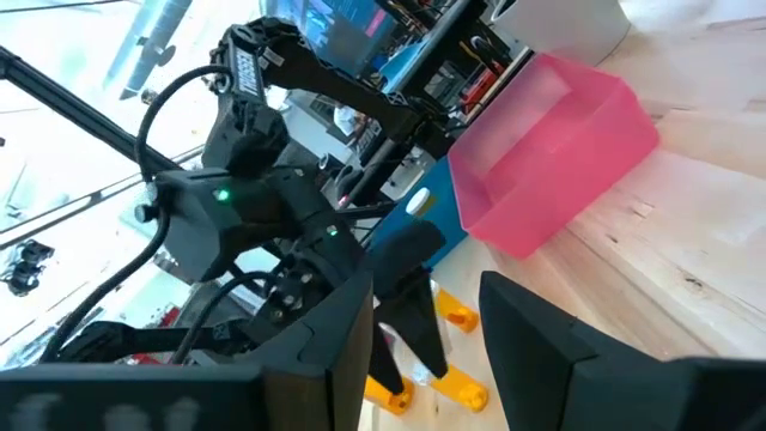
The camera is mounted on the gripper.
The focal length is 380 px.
(1) distance from fingertips to the pink tray at (563, 151)?
Options: 28 cm | 16 cm | 9 cm | 50 cm
Solution: 28 cm
